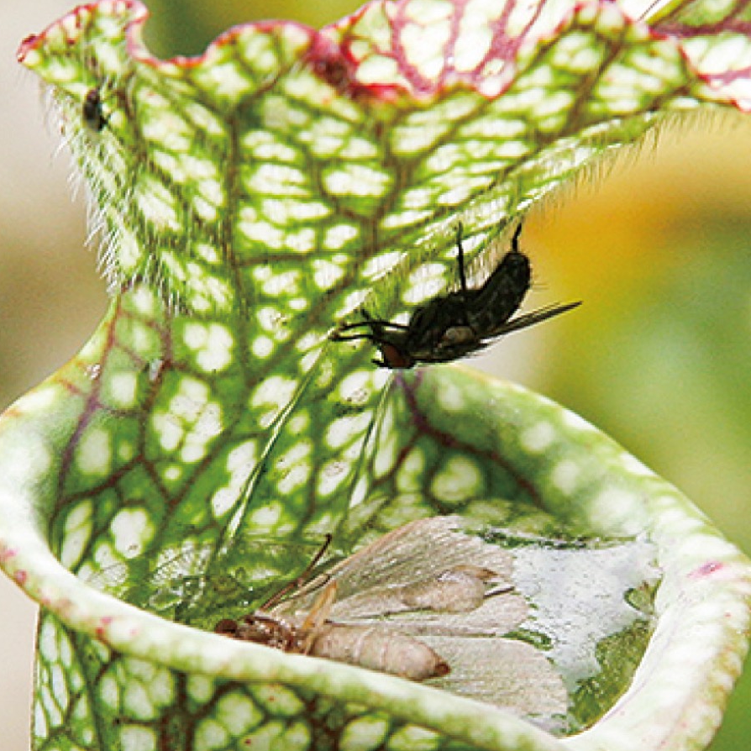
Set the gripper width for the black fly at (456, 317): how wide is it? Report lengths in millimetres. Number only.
5
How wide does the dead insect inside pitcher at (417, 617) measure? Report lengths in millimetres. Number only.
7
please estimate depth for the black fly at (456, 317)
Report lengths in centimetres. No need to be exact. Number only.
10
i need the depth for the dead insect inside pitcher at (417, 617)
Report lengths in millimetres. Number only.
98
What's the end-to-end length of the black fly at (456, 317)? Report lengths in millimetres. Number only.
11
